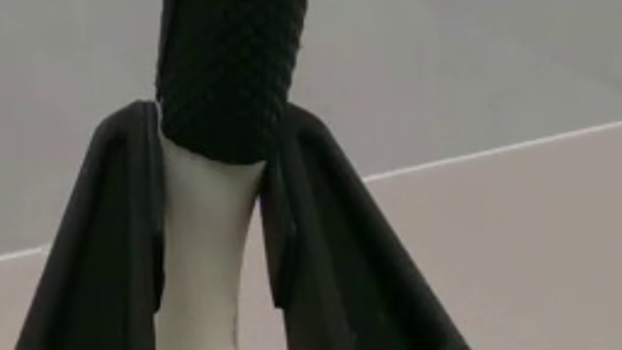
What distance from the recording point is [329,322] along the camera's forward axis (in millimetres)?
82

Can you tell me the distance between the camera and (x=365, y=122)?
593 millimetres

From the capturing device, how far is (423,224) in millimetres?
578

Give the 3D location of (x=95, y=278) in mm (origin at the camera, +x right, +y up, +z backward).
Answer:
(-24, -11, -85)

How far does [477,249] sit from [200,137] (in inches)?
18.82

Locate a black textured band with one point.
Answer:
(234, 54)

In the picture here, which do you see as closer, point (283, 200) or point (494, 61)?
point (283, 200)

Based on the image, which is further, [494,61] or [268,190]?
[494,61]

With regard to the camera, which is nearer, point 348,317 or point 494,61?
point 348,317

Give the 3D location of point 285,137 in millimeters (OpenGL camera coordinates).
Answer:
(-4, 5, -108)

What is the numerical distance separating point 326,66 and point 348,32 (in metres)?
0.026

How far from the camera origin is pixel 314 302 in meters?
0.087

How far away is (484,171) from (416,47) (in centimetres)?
12.4

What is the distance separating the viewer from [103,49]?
46.1 centimetres

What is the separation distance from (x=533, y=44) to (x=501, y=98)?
45mm

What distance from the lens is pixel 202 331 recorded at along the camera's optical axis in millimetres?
118

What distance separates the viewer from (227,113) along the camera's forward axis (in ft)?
0.333

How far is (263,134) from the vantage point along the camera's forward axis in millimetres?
105
